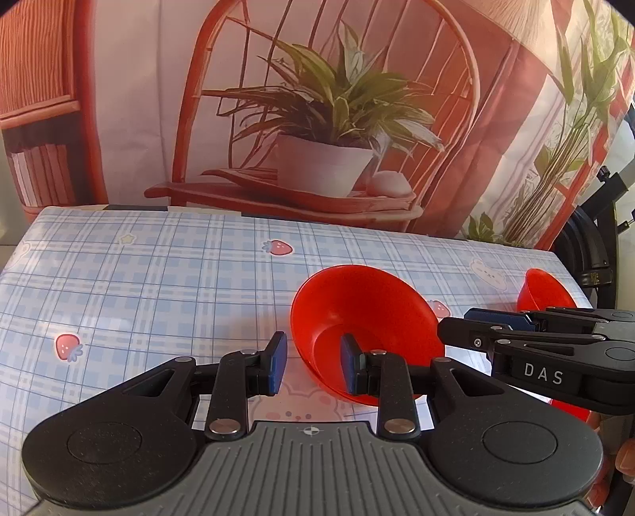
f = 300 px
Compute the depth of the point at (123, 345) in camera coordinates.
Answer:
195 millimeters.
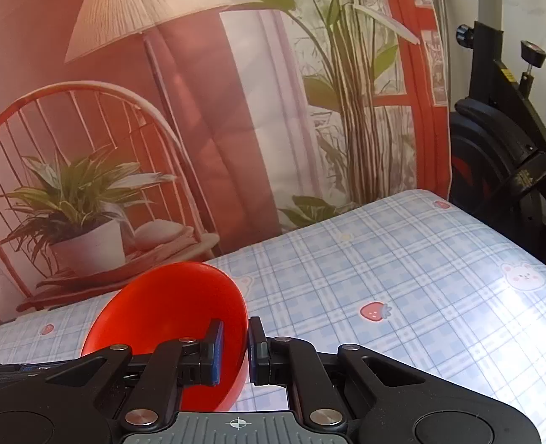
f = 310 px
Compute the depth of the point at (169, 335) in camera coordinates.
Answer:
177 millimeters.
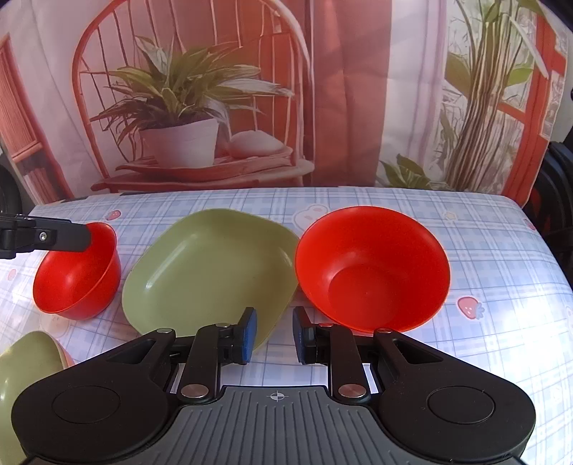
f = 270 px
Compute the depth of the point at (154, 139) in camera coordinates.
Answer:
404 millimeters.
